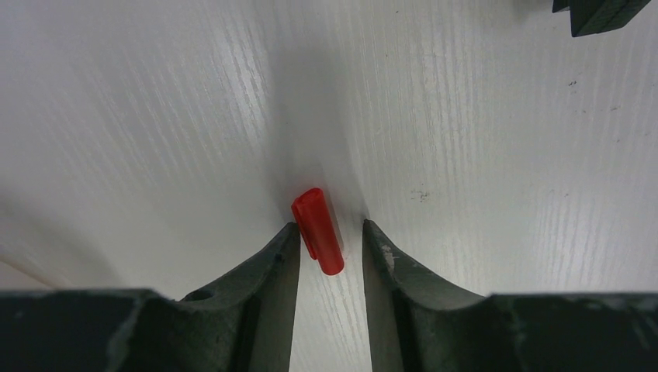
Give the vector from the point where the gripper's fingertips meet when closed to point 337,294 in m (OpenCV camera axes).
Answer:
(0.003, 0.036, 0.021)

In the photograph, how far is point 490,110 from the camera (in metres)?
0.124

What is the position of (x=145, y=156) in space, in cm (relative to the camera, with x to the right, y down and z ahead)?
(-7.4, -1.2, 13.1)

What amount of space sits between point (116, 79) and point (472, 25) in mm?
123

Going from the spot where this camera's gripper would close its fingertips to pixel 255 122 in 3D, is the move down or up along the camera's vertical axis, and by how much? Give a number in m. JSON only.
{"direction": "up", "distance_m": 0.043}

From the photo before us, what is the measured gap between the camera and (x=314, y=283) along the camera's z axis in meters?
0.166

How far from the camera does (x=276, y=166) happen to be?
0.439 feet

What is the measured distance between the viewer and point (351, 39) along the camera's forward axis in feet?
0.364

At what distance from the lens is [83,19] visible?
0.108m

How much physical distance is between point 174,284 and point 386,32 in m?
0.150

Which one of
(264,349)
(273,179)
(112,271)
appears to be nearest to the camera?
(264,349)

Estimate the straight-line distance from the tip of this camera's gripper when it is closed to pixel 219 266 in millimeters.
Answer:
58

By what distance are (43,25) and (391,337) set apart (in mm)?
142

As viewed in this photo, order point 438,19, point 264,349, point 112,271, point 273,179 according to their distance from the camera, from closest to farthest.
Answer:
point 264,349 → point 438,19 → point 273,179 → point 112,271

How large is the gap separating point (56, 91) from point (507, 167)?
6.80 inches

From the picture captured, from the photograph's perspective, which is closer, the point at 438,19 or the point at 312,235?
the point at 438,19

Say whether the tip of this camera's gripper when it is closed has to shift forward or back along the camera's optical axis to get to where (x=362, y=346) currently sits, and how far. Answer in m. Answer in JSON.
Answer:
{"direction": "forward", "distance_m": 0.043}

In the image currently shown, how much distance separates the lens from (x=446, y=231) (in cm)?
15.1

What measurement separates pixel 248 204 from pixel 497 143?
0.104m

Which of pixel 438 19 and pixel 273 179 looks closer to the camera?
pixel 438 19

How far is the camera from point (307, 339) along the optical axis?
0.188 metres

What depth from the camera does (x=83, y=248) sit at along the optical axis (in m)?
0.154

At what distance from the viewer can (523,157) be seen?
13.4cm

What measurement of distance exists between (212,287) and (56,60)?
0.101m

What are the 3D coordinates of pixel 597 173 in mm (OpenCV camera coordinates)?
(109, -6, 137)

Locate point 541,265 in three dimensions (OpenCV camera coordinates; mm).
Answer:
(101, 38, 162)

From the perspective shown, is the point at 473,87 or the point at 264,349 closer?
the point at 264,349
